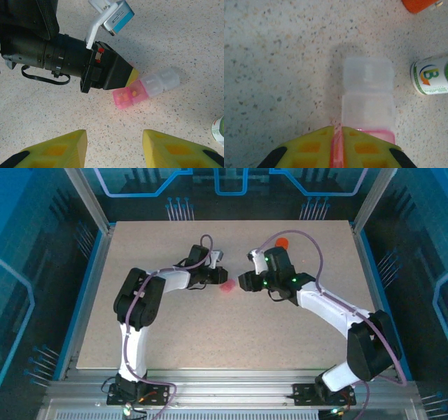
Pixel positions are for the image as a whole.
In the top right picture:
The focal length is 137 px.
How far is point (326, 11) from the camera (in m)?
0.133
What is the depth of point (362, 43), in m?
0.151
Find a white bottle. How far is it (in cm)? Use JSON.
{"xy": [430, 79], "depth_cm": 16.6}
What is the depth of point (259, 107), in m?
0.090
